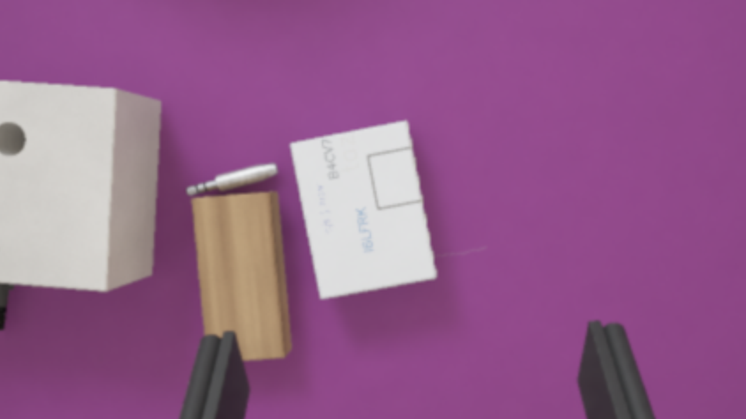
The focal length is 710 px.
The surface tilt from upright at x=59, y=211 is 90°.
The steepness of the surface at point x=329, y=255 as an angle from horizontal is 0°.
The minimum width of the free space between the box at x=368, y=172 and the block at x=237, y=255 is 13 mm.
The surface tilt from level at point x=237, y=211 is 0°.
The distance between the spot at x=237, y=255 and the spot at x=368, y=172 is 62 mm.
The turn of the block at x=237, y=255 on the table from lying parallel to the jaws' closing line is 87°.
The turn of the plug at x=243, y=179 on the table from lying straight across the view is 15°.
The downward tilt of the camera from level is 85°.
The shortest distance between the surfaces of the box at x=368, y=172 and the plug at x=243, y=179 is 11 mm.
